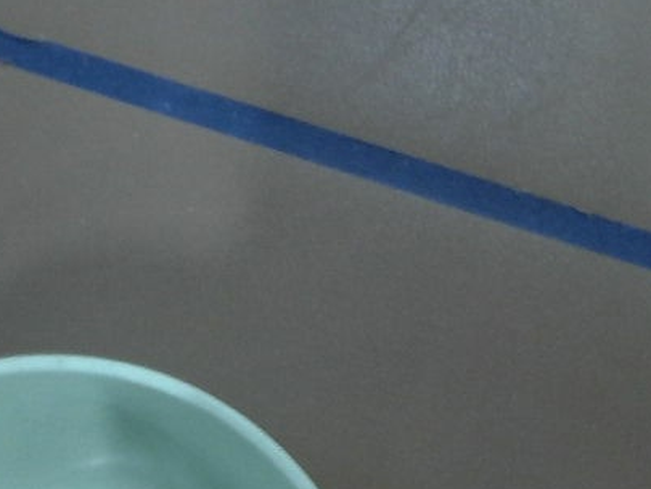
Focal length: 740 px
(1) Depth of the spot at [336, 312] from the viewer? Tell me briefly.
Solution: 0.200m or so.
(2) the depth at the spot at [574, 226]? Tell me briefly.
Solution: Roughly 0.204m.
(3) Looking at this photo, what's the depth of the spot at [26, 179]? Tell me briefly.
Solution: Around 0.202m.
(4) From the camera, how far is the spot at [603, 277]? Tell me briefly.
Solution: 0.203m, roughly.
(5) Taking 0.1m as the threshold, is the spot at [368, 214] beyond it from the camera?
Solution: yes
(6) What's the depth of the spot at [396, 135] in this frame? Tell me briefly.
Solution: Somewhere near 0.206m.
